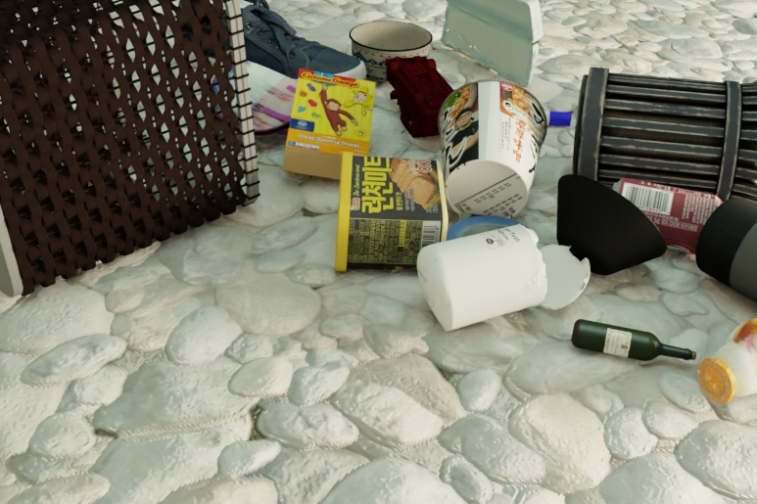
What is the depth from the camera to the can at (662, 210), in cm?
92.3
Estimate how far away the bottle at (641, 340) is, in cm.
76.9
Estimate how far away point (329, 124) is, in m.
0.996
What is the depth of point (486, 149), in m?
0.904
